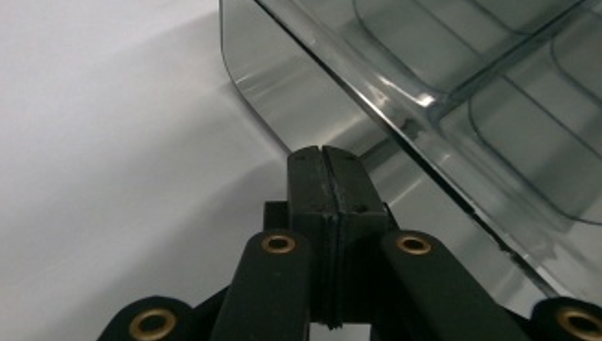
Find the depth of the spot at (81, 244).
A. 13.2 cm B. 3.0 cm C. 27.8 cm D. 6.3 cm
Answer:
A
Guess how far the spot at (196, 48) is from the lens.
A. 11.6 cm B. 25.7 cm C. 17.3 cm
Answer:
C
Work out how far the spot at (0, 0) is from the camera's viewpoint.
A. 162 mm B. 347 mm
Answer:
A
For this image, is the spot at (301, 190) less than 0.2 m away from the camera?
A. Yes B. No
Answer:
A
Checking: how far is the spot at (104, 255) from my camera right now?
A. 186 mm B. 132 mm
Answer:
B
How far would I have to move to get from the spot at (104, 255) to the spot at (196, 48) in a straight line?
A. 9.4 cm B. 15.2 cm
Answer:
A
